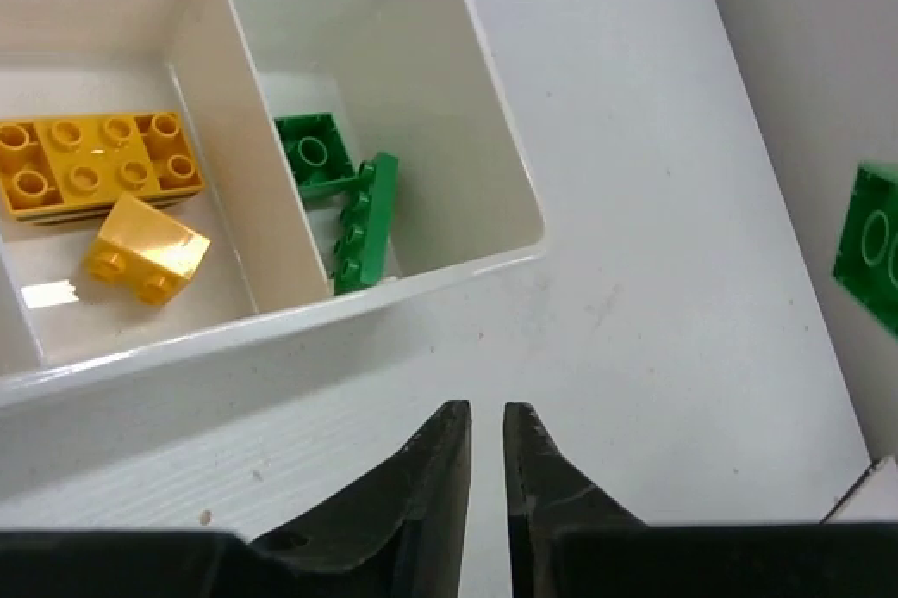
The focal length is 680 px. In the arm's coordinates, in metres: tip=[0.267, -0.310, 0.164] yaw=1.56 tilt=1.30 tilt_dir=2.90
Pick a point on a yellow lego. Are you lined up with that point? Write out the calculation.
Yellow lego: at (142, 247)
Spot straight below the gripper: (254, 484)
Gap right in the image ~ -0.060 m
Gap up in the image ~ 0.069 m
Image right, in the arm's axes = (cos(yaw), sin(yaw)) = (cos(1.56), sin(1.56)) = (0.011, 1.000)
Image up, in the arm's axes = (-sin(yaw), cos(yaw)) = (-1.000, 0.011)
Move = gap right * image right + gap up * image up = -0.060 * (0.011, 1.000) + 0.069 * (-1.000, 0.011) = (-0.070, -0.059) m
Target = tip + move = (0.267, -0.310) + (-0.070, -0.059) = (0.197, -0.369) m
Length of the move = sqrt((-0.070)**2 + (-0.059)**2) = 0.092 m
Lined up (within 0.02 m)? 0.092 >= 0.02, so no
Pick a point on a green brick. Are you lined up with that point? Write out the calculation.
Green brick: at (367, 212)
Spot straight below the gripper: (254, 484)
Gap right in the image ~ 0.021 m
Gap up in the image ~ 0.111 m
Image right, in the arm's axes = (cos(yaw), sin(yaw)) = (cos(1.56), sin(1.56)) = (0.011, 1.000)
Image up, in the arm's axes = (-sin(yaw), cos(yaw)) = (-1.000, 0.011)
Move = gap right * image right + gap up * image up = 0.021 * (0.011, 1.000) + 0.111 * (-1.000, 0.011) = (-0.111, 0.022) m
Target = tip + move = (0.267, -0.310) + (-0.111, 0.022) = (0.156, -0.288) m
Length of the move = sqrt((-0.111)**2 + 0.022**2) = 0.113 m
Lined up (within 0.02 m)? 0.113 >= 0.02, so no
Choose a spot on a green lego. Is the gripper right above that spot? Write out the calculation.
Green lego: at (314, 147)
Spot straight below the gripper: (254, 484)
Gap right in the image ~ -0.003 m
Gap up in the image ~ 0.140 m
Image right, in the arm's axes = (cos(yaw), sin(yaw)) = (cos(1.56), sin(1.56)) = (0.011, 1.000)
Image up, in the arm's axes = (-sin(yaw), cos(yaw)) = (-1.000, 0.011)
Move = gap right * image right + gap up * image up = -0.003 * (0.011, 1.000) + 0.140 * (-1.000, 0.011) = (-0.140, -0.001) m
Target = tip + move = (0.267, -0.310) + (-0.140, -0.001) = (0.127, -0.311) m
Length of the move = sqrt((-0.140)**2 + (-0.001)**2) = 0.140 m
Lined up (within 0.02 m)? 0.140 >= 0.02, so no
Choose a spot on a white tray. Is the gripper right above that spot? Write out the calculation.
White tray: at (99, 14)
Spot straight below the gripper: (254, 484)
Gap right in the image ~ -0.087 m
Gap up in the image ~ 0.153 m
Image right, in the arm's axes = (cos(yaw), sin(yaw)) = (cos(1.56), sin(1.56)) = (0.011, 1.000)
Image up, in the arm's axes = (-sin(yaw), cos(yaw)) = (-1.000, 0.011)
Move = gap right * image right + gap up * image up = -0.087 * (0.011, 1.000) + 0.153 * (-1.000, 0.011) = (-0.154, -0.085) m
Target = tip + move = (0.267, -0.310) + (-0.154, -0.085) = (0.113, -0.395) m
Length of the move = sqrt((-0.154)**2 + (-0.085)**2) = 0.176 m
Lined up (within 0.02 m)? 0.176 >= 0.02, so no
